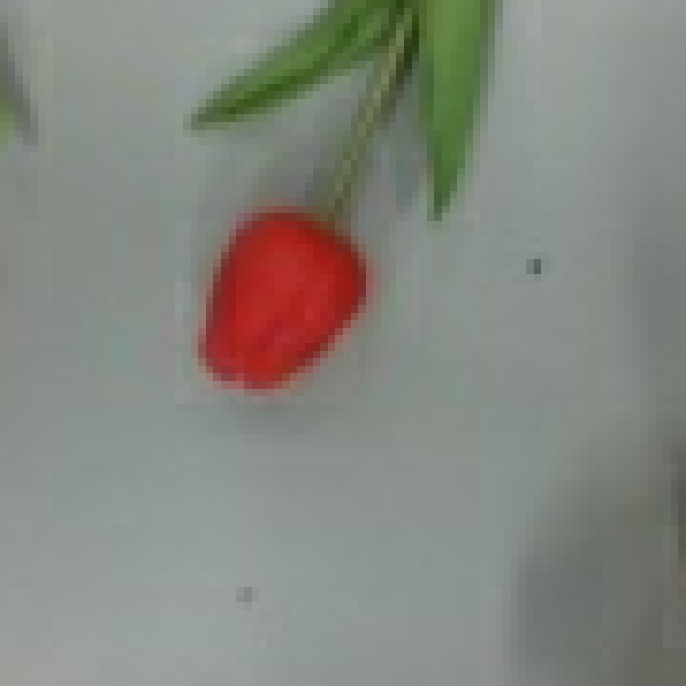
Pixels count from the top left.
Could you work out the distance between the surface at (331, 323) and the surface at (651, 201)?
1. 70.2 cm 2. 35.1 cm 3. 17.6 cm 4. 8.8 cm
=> 4. 8.8 cm
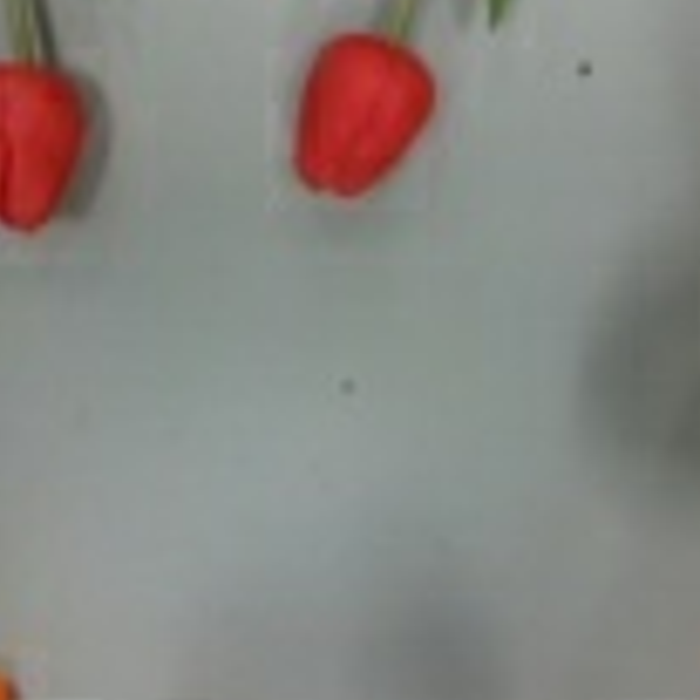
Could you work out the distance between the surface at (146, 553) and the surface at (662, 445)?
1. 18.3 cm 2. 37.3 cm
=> 1. 18.3 cm
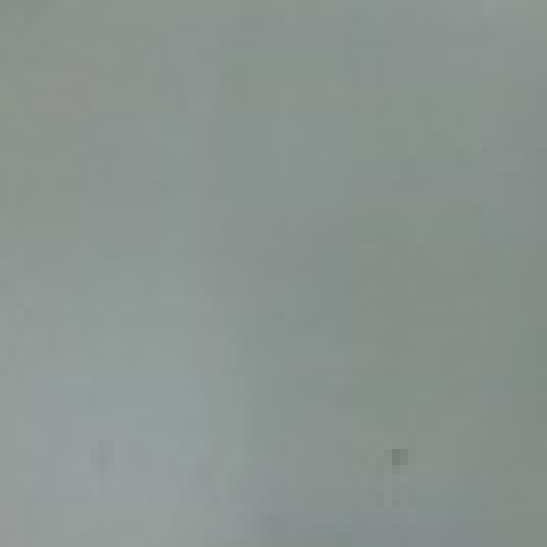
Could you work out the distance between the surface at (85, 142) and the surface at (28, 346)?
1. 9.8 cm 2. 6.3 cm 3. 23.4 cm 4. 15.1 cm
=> 2. 6.3 cm
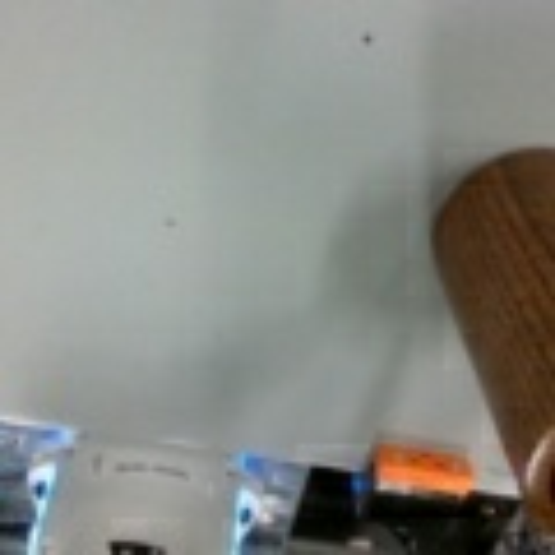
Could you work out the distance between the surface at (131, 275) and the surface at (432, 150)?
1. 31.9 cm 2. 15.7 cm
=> 2. 15.7 cm
